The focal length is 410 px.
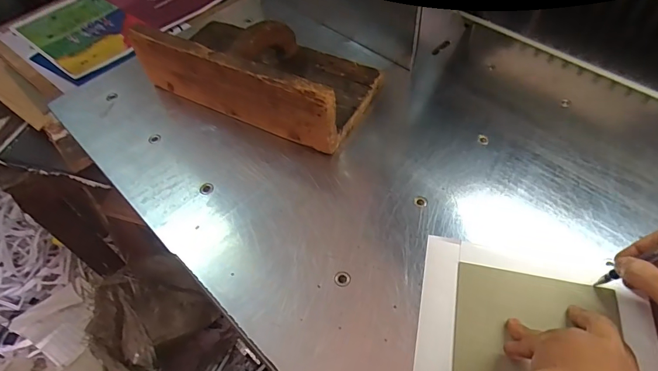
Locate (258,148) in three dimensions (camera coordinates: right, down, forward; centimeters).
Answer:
(-9.4, -4.9, 54.1)

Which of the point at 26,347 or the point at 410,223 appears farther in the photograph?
the point at 26,347

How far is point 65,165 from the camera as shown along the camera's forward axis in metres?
0.656

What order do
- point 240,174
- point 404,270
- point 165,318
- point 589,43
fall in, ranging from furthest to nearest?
1. point 165,318
2. point 589,43
3. point 240,174
4. point 404,270

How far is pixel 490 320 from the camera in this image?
0.401 meters

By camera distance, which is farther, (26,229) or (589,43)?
(26,229)

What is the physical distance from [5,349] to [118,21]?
3.260 feet

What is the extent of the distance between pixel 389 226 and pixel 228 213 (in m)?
0.194

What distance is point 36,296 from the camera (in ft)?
3.915

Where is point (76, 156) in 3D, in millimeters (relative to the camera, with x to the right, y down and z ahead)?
(-395, -45, 637)

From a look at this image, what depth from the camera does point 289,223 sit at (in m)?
0.480

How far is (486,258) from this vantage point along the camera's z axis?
0.439 meters

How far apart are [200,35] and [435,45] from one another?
36.0 cm

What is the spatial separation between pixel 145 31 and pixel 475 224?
1.574 ft

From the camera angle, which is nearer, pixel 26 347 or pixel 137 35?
pixel 137 35

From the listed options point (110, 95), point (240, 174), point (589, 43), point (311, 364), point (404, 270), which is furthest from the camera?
point (589, 43)

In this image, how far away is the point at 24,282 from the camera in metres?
1.194

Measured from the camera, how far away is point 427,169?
0.515 metres

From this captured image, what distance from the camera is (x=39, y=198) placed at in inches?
25.95

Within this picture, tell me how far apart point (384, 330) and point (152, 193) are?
1.054ft

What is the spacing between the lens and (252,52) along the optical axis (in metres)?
0.517

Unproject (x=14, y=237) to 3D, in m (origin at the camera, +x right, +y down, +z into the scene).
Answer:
(-0.900, 0.150, 1.164)

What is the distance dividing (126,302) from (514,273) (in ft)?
2.340
